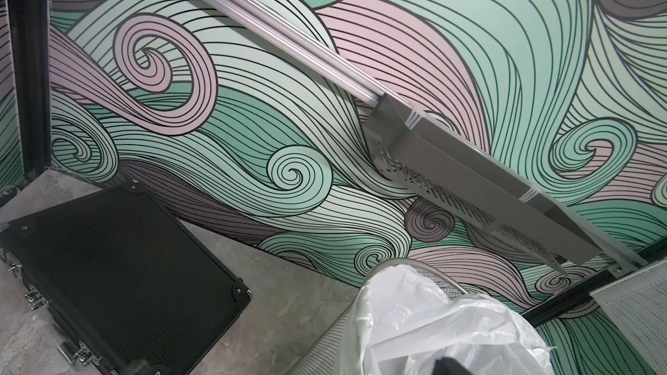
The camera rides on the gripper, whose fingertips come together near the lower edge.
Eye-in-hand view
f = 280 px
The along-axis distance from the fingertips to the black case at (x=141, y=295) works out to 23.6 centimetres.
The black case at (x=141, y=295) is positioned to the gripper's left.
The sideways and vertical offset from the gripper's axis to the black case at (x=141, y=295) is 20.8 centimetres left and 19.1 centimetres down.
